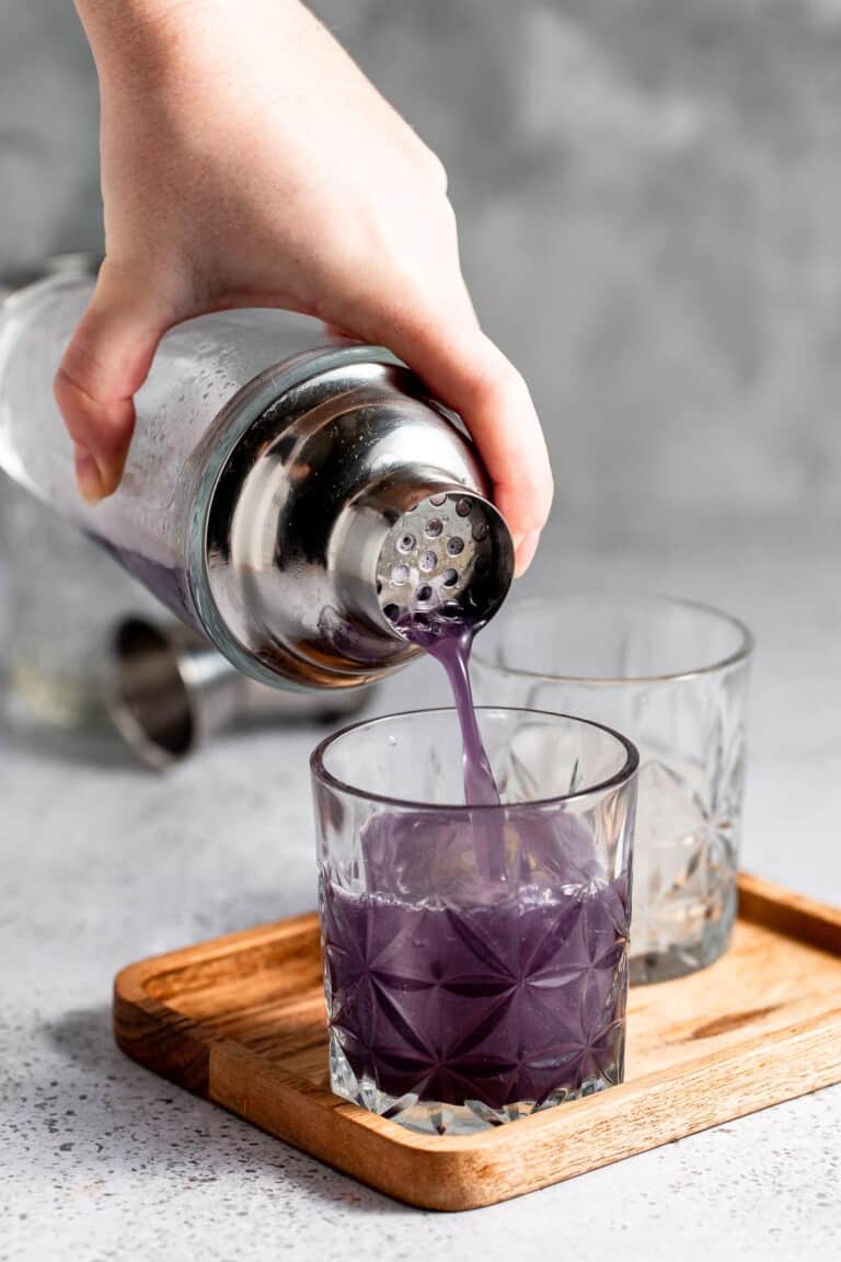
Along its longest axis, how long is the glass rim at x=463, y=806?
7.9 cm end to end.
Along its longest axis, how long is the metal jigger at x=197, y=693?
9.0 cm end to end.
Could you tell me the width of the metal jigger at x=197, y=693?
Probably around 4.5 cm.
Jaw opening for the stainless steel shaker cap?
Approximately 8.1 cm.
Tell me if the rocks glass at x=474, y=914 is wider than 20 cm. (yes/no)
No
